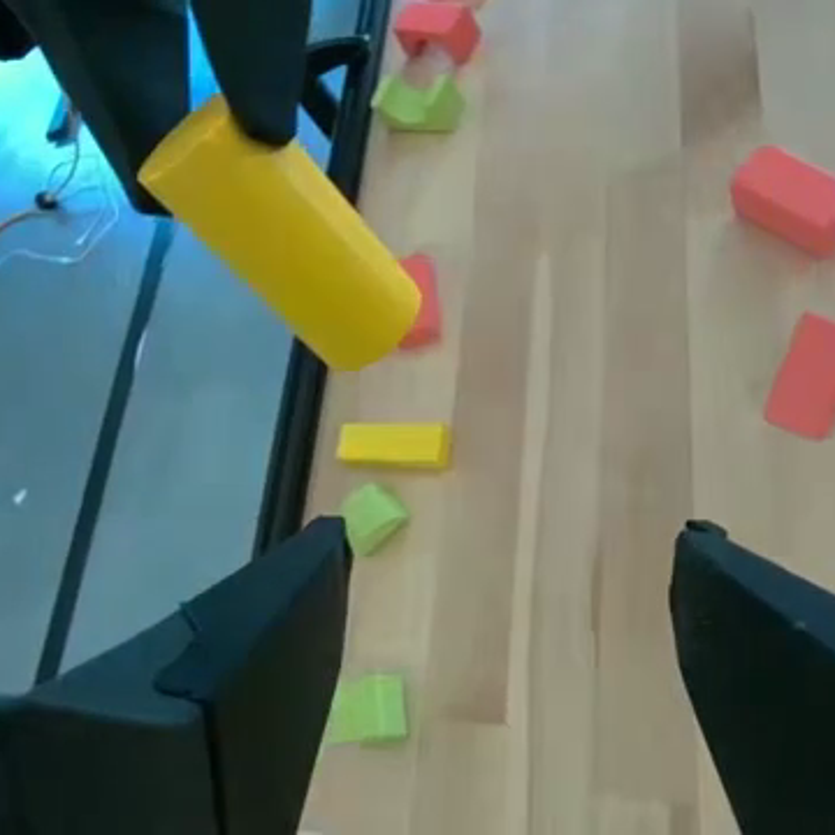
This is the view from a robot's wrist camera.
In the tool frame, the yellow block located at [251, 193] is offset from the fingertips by 0.048 metres to the left, 0.048 metres up and 0.060 metres forward.
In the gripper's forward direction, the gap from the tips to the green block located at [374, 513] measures 0.305 metres.
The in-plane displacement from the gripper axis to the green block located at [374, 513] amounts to 0.050 metres to the left and 0.145 metres down.
